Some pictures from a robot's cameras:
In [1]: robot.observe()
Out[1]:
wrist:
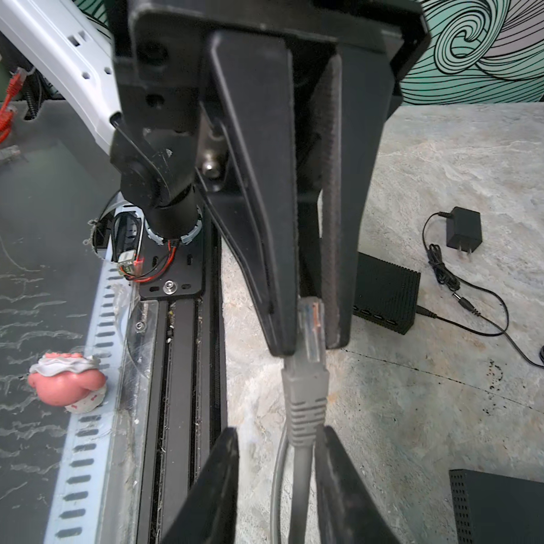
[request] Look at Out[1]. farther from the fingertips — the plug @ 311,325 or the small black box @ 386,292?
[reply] small black box
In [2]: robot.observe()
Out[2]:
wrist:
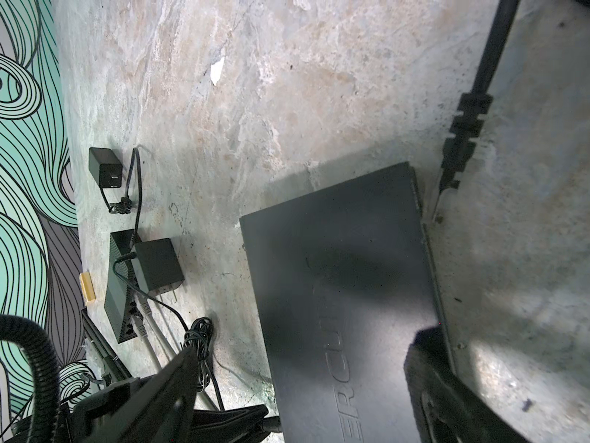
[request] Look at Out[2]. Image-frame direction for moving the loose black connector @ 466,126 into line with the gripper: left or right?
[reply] left
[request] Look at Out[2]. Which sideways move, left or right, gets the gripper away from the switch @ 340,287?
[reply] left
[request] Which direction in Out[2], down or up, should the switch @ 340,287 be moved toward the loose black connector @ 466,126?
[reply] up
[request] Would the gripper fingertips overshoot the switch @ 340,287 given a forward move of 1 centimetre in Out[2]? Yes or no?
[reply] No
